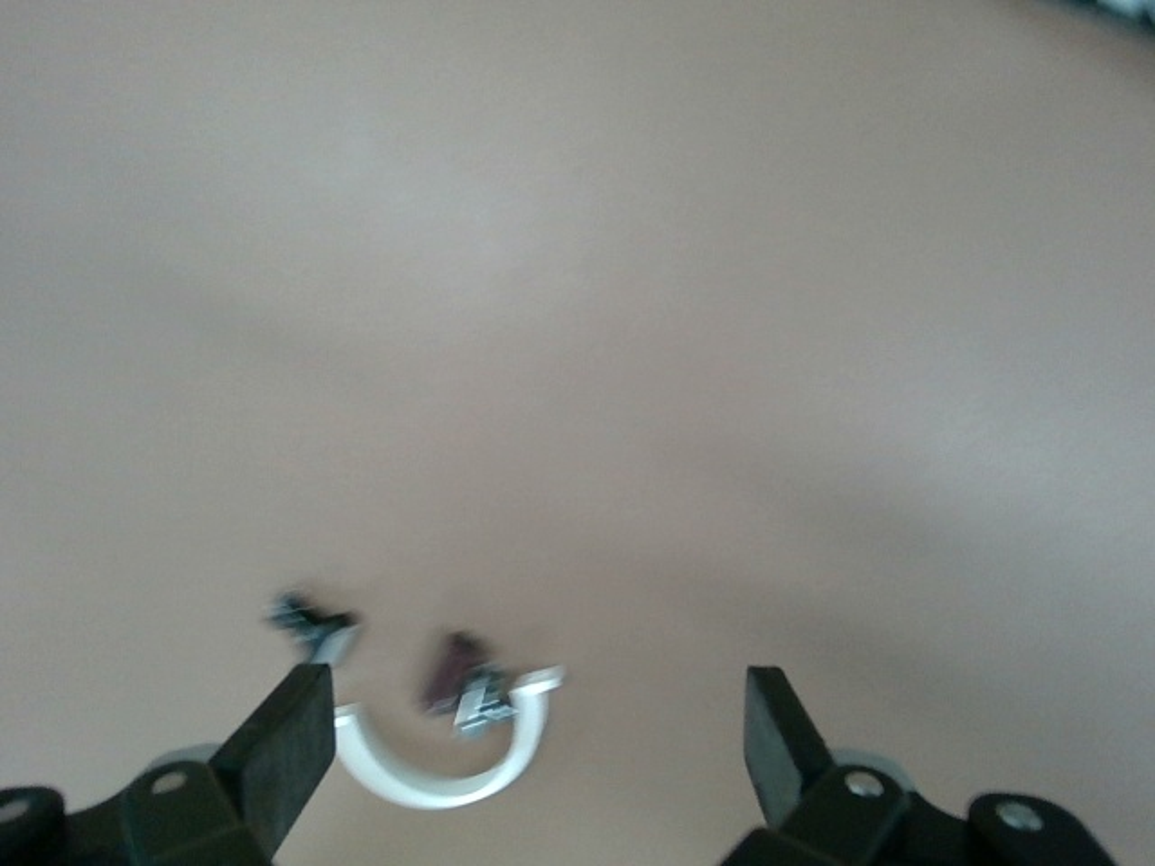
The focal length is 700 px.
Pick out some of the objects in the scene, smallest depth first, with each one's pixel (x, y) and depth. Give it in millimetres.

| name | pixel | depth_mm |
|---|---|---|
| small black metal part | [325, 637] | 540 |
| white curved plastic handle | [363, 755] | 565 |

